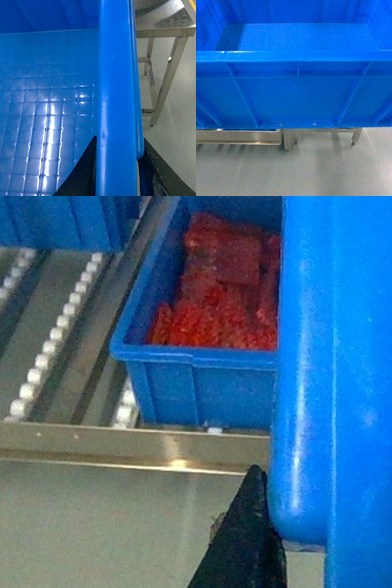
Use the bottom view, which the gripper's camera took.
### Which lies at a shorter distance from the camera: the spot at pixel column 210, row 585 or the smaller blue box at column 197, row 378?
[A] the smaller blue box at column 197, row 378
[B] the spot at pixel column 210, row 585
B

### Need depth of the spot at pixel column 335, row 259 from the camera.
[A] 1.9 in
[B] 1.3 in
[C] 2.8 in
C

### Depth to the spot at pixel column 122, row 248, please.
[A] 95.9 in
[B] 46.2 in
B

### Find the depth of the spot at pixel column 78, row 246.
[A] 46.9 in
[B] 18.8 in
[C] 29.7 in
A

### Say the depth of the spot at pixel column 182, row 299.
[A] 17.6 in
[B] 80.1 in
[C] 37.6 in
[D] 8.3 in
C

### how far apart the smaller blue box at column 197, row 378 and the spot at pixel column 210, row 585
[A] 127.5 in
[B] 265.6 in
[C] 29.4 in
[D] 61.2 in
C

### Camera distance of the spot at pixel column 332, row 441?
[A] 2.7 in
[B] 1.7 in
A

